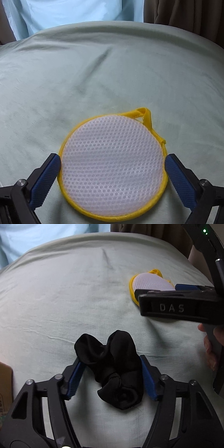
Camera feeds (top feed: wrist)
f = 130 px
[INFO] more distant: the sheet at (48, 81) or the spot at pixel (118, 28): the spot at pixel (118, 28)
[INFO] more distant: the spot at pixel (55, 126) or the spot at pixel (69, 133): the spot at pixel (55, 126)
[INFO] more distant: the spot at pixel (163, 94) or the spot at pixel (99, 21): the spot at pixel (99, 21)
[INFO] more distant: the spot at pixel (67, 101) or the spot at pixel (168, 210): the spot at pixel (67, 101)
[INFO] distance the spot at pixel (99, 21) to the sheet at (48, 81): 295 mm
